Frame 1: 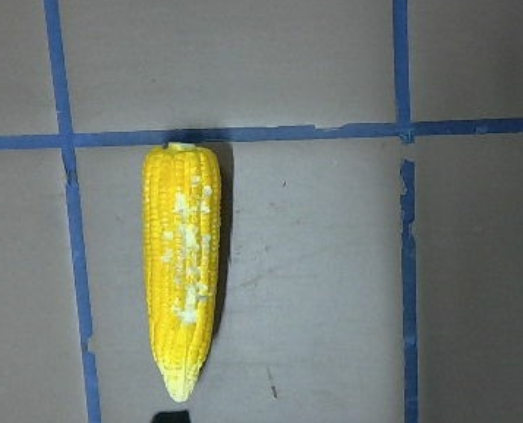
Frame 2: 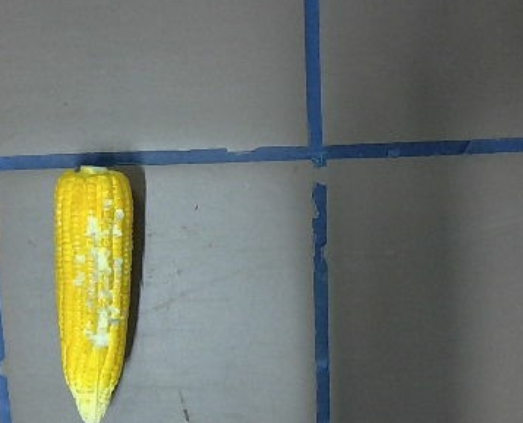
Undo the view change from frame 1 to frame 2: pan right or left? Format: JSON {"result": "left"}
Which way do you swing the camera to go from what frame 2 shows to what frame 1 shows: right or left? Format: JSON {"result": "left"}
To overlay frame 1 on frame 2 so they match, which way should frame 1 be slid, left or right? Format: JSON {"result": "left"}
